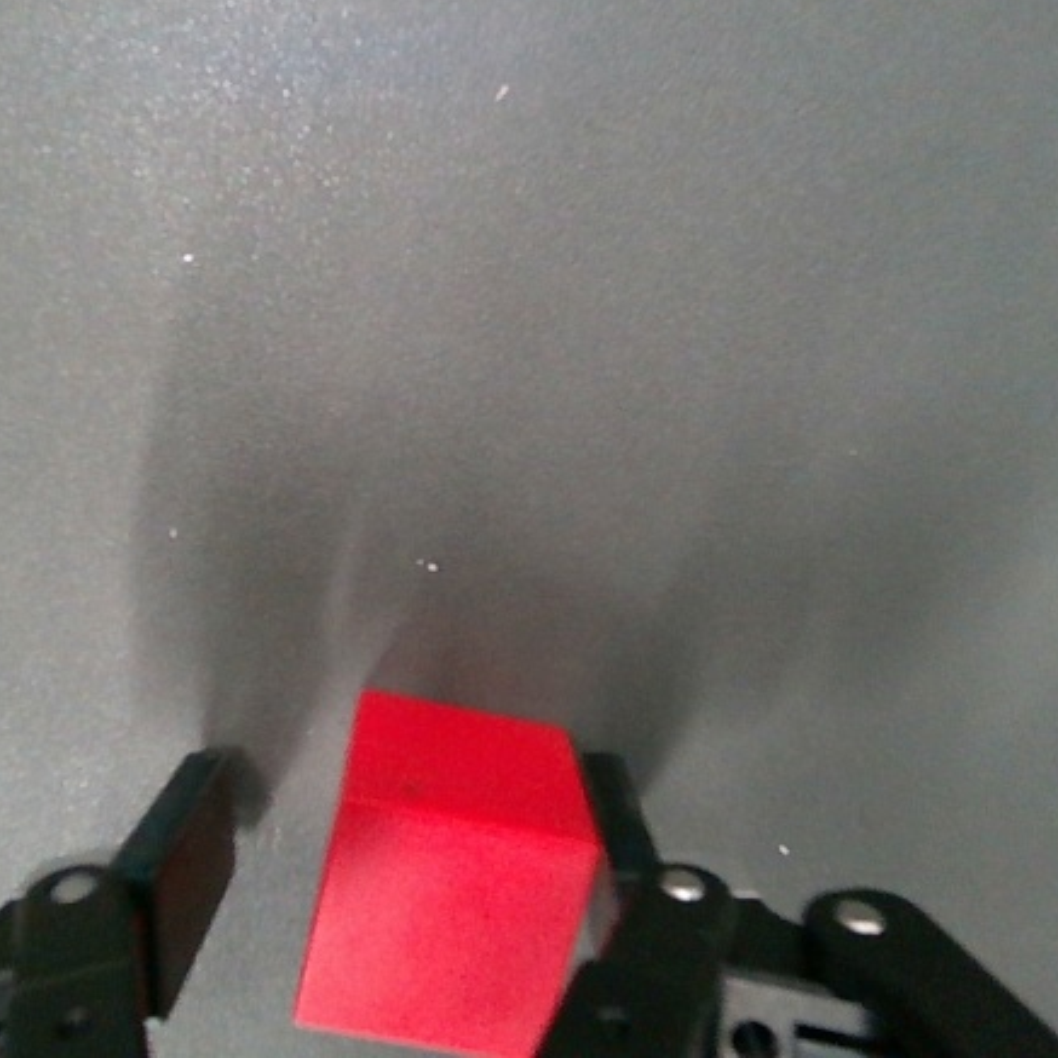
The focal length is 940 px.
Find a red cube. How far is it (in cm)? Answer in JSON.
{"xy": [463, 858], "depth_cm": 11.4}
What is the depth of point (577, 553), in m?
0.150
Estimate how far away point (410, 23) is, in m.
0.138
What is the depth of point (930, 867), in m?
0.159
